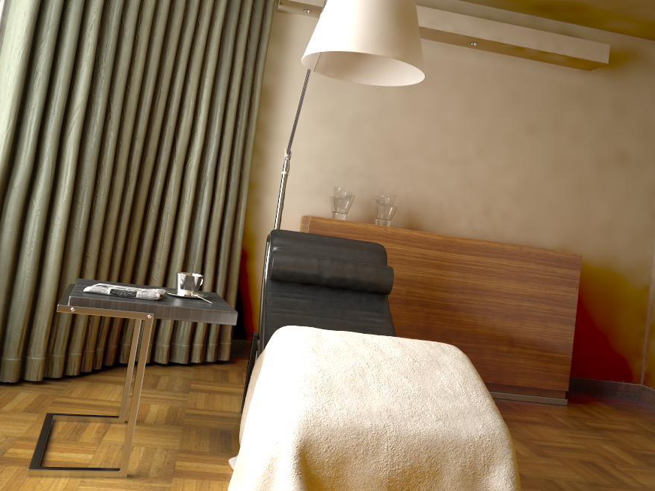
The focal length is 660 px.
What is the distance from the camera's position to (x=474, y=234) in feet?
14.3

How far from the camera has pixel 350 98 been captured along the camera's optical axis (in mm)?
4193

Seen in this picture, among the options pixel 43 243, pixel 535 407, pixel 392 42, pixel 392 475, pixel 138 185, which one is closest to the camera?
pixel 392 475

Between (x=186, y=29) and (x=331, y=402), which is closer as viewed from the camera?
(x=331, y=402)

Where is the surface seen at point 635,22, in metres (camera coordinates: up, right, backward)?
(1.47, 2.04, -4.21)

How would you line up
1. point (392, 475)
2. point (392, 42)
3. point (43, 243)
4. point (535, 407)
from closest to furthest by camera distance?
1. point (392, 475)
2. point (392, 42)
3. point (43, 243)
4. point (535, 407)

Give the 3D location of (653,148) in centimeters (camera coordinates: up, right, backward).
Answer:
(67, 228, -454)

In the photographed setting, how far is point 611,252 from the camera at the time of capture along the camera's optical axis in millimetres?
4513

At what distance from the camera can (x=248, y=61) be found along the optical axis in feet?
12.4

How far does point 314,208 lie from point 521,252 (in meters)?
1.29

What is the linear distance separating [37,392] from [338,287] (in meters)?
1.32

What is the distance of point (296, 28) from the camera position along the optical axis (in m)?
4.12

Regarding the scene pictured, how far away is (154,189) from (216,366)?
1.06 meters

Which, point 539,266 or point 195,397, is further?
point 539,266

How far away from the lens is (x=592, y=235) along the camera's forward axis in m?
4.49

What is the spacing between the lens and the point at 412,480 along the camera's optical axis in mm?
1667

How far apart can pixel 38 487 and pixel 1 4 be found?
1863mm

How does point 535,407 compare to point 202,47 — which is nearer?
point 202,47

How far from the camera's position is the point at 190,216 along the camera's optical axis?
3.60 metres

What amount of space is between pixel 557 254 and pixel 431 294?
821mm

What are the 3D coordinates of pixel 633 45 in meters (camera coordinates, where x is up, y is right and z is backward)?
(1.40, 2.15, -4.49)

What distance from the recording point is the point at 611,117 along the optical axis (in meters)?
4.48

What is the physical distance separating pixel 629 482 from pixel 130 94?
9.07 ft
